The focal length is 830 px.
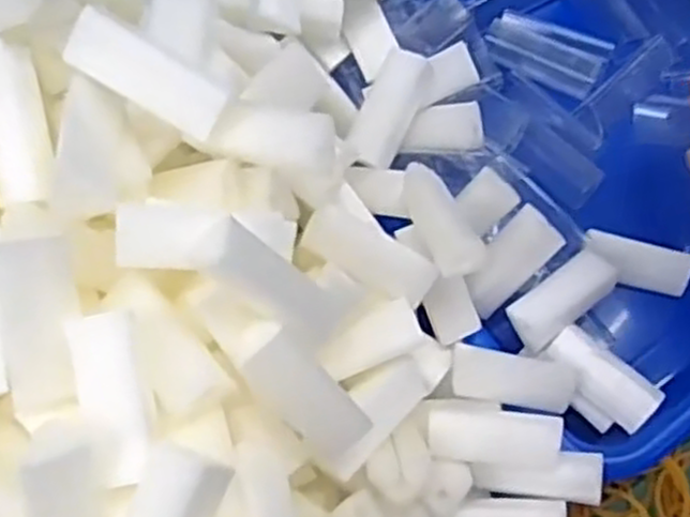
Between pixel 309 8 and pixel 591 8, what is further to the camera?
pixel 591 8

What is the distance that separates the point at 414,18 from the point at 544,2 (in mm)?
73

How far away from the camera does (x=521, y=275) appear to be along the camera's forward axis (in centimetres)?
31.1

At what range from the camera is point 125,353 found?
8.83 inches

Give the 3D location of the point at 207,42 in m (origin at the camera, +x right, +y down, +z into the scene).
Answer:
(-0.042, -0.067, 0.270)

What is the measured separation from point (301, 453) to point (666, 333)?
0.605 ft

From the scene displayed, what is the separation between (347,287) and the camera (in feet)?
0.874

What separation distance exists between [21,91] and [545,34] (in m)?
0.239

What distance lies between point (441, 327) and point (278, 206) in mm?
80

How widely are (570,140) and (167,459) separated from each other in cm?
23.4

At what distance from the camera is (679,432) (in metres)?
0.303

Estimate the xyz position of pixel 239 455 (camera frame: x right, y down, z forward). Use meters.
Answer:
(-0.029, 0.056, 0.237)

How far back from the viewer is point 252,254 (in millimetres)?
228

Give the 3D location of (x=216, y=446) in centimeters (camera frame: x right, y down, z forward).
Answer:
(-3.5, 5.3, 23.5)

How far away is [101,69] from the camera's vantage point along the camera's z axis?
0.245 m

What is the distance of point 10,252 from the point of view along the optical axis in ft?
0.734

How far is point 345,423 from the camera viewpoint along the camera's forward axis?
0.809 feet

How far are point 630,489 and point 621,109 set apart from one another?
170mm

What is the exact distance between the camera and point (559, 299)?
31.5cm
